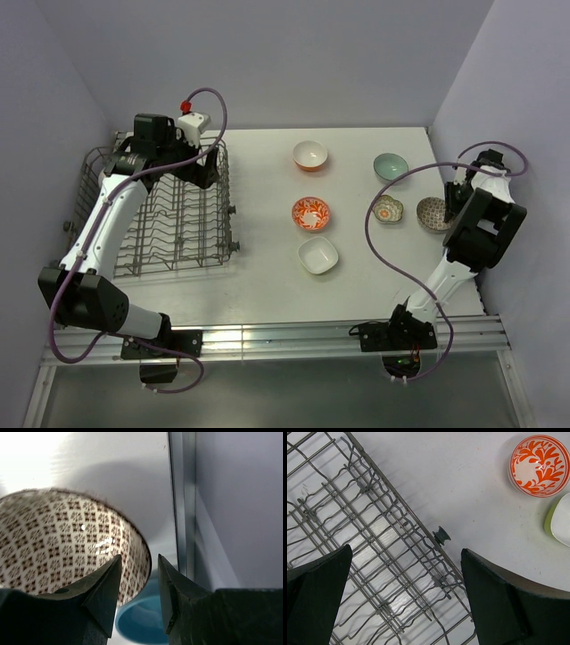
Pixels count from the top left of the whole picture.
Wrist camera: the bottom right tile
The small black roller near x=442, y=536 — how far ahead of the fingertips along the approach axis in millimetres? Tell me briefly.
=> The small black roller near x=442, y=536: 98 mm.
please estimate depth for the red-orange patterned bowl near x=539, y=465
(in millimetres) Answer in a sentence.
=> Its depth is about 383 mm.
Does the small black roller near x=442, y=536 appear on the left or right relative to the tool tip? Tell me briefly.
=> Right, that's it.
